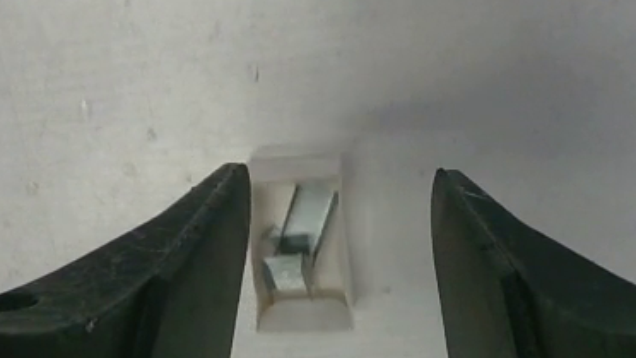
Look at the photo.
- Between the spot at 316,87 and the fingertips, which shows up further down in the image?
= the fingertips
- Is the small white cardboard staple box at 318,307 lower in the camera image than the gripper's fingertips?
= yes
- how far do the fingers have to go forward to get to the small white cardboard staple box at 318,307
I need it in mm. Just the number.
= 6
